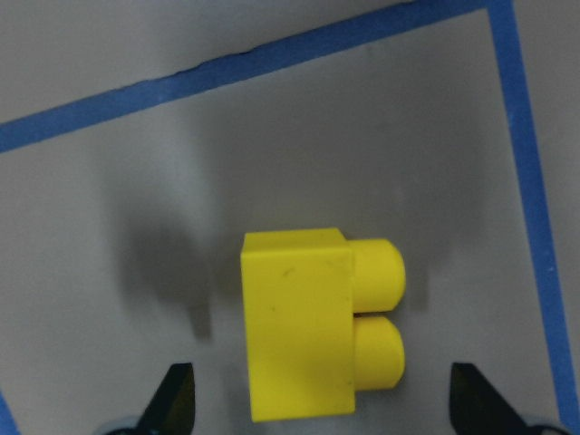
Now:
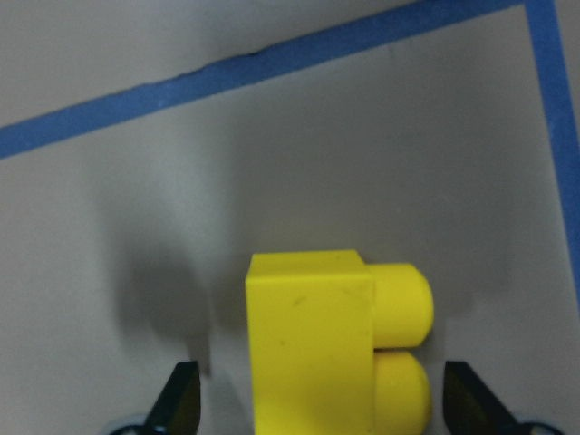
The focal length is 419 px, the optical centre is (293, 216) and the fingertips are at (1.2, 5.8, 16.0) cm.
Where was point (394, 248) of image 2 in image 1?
[372, 225]
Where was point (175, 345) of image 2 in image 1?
[177, 315]
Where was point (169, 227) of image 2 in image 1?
[169, 210]
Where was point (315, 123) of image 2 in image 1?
[301, 113]
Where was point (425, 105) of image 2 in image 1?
[399, 96]
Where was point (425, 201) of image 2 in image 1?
[399, 183]
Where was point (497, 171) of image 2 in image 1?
[463, 156]
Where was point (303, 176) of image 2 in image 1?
[289, 161]
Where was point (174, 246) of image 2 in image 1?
[174, 226]
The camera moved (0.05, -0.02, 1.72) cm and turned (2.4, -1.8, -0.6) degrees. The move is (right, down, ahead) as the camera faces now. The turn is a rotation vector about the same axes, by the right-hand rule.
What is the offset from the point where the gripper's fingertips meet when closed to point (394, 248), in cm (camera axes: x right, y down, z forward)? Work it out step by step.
In image 1: (372, 225)
Lens distortion: small
Without the rotation = (372, 225) rotated by (-2.4, 1.8, 0.6) degrees = (386, 244)
Shift in x = 386 - 394 = -8 px, too small to triangulate
Depth: about 15.3 cm
Right of the camera = (x - centre x) * depth / focal length = (394 - 293) * 15.3 / 419 = 3.7 cm
Down from the camera = (y - centre y) * depth / focal length = (248 - 216) * 15.3 / 419 = 1.2 cm
From the fingertips = (right, down, depth) - fingertips = (3.7, 1.2, 15.3) - (1.2, 5.8, 16.0) = (2.5, -4.6, -0.7) cm
If I closed now, would that point be between the fingertips? no
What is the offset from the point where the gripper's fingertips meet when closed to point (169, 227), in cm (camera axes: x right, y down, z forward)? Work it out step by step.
In image 1: (169, 210)
Lens distortion: small, but the parallax is too slight for a reliable depth
Depth: about 15.2 cm
Right of the camera = (x - centre x) * depth / focal length = (169 - 293) * 15.2 / 419 = -4.5 cm
Down from the camera = (y - centre y) * depth / focal length = (227 - 216) * 15.2 / 419 = 0.4 cm
From the fingertips = (right, down, depth) - fingertips = (-4.5, 0.4, 15.2) - (1.2, 5.8, 16.0) = (-5.7, -5.4, -0.8) cm
If I closed now, would that point be between the fingertips? no
